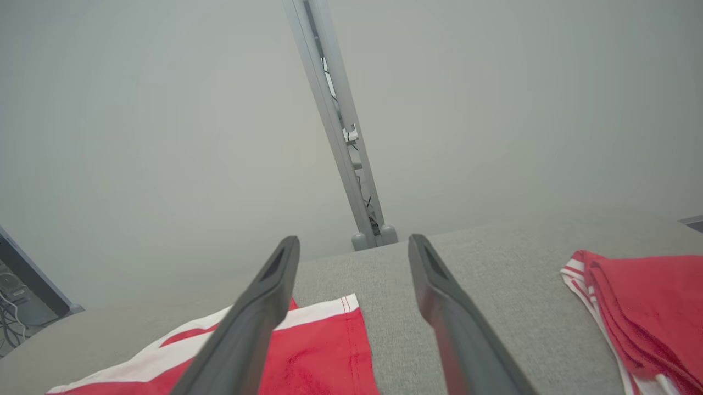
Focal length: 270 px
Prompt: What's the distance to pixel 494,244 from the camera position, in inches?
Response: Pixel 494,244 sits about 12.7in away.

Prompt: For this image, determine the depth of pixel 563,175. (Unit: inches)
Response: It's roughly 23.4in from the lens.

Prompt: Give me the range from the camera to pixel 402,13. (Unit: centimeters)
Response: Approximately 48.2cm.

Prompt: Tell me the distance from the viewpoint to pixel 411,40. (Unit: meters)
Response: The depth is 0.501m.

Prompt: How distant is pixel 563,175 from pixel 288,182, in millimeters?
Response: It comes to 622mm.

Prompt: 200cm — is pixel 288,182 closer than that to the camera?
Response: yes

